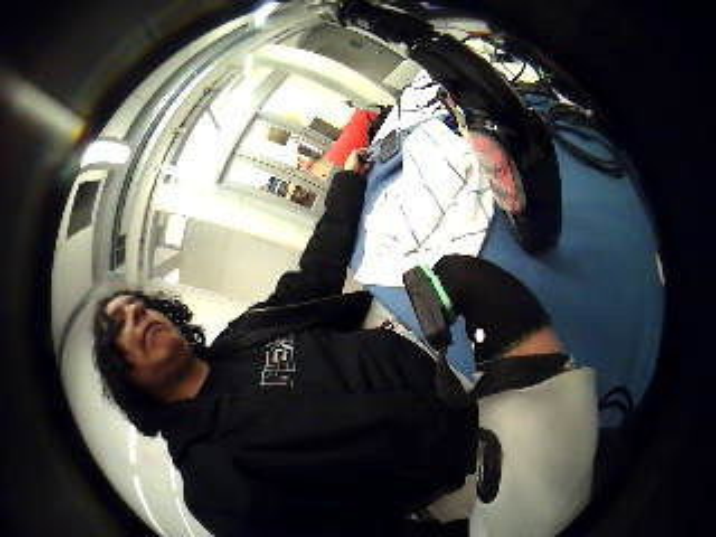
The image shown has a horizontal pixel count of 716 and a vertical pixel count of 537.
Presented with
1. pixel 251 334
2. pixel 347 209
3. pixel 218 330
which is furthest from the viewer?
pixel 218 330

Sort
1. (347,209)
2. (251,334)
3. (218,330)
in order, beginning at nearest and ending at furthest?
1. (251,334)
2. (347,209)
3. (218,330)

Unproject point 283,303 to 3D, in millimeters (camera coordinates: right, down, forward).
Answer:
(-175, -6, 380)

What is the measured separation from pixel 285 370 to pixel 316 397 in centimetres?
7.1

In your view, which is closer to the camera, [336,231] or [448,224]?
[448,224]

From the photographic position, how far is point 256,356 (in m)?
0.262

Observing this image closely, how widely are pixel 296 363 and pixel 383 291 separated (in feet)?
0.646

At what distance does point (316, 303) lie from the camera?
37.2cm

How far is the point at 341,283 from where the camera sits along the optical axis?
1.428 feet

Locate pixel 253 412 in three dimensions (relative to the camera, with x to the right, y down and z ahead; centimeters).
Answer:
(-12.8, 13.2, 16.7)

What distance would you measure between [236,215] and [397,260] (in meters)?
1.594

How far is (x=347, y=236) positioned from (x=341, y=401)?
1.218 ft

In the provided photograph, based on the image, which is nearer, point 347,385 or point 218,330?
point 347,385

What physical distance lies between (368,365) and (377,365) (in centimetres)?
1.5

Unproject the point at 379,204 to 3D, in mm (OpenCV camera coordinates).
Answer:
(47, -218, 331)

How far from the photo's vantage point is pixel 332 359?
275mm

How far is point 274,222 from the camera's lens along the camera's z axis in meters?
1.390

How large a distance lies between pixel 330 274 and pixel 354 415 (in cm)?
32.3

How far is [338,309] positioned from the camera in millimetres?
402

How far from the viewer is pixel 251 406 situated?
17.5 centimetres

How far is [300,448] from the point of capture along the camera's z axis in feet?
0.480

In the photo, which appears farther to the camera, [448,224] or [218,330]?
[218,330]

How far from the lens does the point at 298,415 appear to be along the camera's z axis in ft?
0.573
